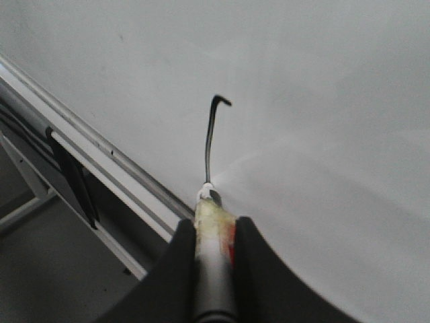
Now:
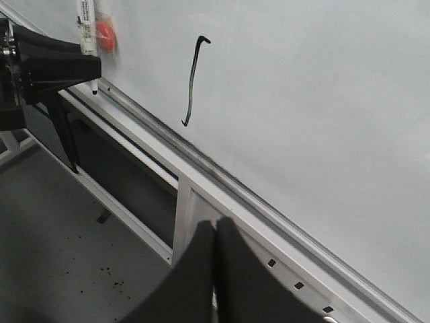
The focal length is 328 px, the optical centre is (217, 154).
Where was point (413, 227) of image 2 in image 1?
out of view
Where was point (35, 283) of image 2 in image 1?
out of view
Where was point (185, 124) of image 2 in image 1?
hidden
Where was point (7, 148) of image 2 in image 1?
[34, 195]
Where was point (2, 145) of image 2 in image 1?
[29, 192]
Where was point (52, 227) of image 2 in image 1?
[76, 279]
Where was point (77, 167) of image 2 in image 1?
[95, 221]
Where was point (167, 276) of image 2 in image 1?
on the gripper
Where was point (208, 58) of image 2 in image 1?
[229, 125]
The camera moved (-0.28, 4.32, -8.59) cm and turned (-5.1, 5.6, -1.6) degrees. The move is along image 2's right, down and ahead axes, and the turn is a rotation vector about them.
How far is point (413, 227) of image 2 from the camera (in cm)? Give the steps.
Same point in image 1: out of view, so can't triangulate
Depth ≈ 21.9 cm
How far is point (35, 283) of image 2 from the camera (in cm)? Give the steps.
Same point in image 1: out of view, so can't triangulate
Depth ≈ 101.5 cm
